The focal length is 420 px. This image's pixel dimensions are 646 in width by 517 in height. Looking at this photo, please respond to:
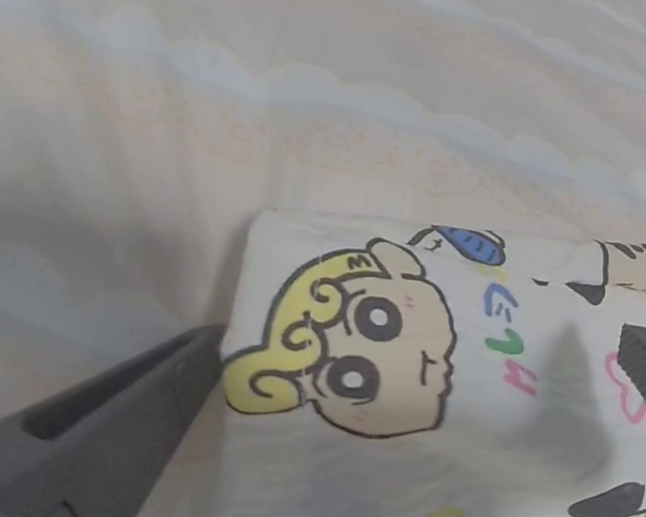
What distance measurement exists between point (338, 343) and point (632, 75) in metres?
0.22

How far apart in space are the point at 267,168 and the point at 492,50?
11.2 centimetres

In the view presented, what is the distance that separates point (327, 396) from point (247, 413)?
15mm

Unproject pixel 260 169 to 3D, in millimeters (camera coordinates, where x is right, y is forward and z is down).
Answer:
(-16, 105, -22)

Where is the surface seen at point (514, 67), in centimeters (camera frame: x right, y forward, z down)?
(7.8, 14.7, -7.7)

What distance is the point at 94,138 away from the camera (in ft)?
0.32

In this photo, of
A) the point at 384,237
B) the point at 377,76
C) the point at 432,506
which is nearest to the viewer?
the point at 432,506

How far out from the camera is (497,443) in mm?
83

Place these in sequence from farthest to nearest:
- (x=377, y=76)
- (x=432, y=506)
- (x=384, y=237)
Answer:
(x=377, y=76) → (x=384, y=237) → (x=432, y=506)

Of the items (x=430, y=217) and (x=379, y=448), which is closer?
(x=379, y=448)

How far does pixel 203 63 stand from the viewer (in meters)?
0.11

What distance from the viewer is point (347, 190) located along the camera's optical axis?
10.8 cm

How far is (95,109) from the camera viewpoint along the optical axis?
0.328 ft

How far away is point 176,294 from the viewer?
0.09m

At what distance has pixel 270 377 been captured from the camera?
3.20 inches

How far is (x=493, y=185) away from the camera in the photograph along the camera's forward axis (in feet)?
0.39

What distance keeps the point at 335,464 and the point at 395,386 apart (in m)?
0.02

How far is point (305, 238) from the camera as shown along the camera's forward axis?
94mm

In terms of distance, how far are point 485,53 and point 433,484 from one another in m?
0.15

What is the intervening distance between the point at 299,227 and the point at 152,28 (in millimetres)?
79

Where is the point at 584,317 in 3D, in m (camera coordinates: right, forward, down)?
(0.068, 0.099, 0.019)

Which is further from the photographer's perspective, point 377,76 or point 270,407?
point 377,76
